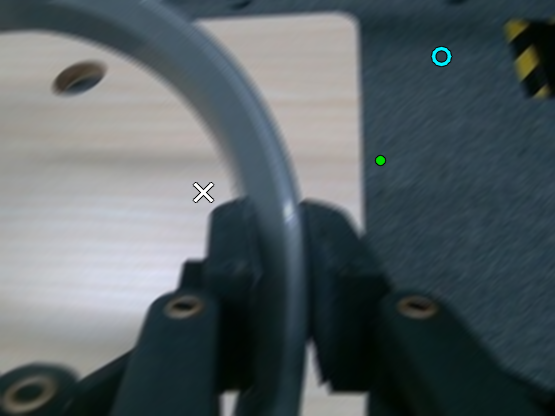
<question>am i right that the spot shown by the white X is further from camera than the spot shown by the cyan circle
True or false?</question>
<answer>false</answer>
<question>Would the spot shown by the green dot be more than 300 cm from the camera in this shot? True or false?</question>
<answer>false</answer>
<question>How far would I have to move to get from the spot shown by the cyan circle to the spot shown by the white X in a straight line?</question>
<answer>Around 126.0 cm, point to point.</answer>
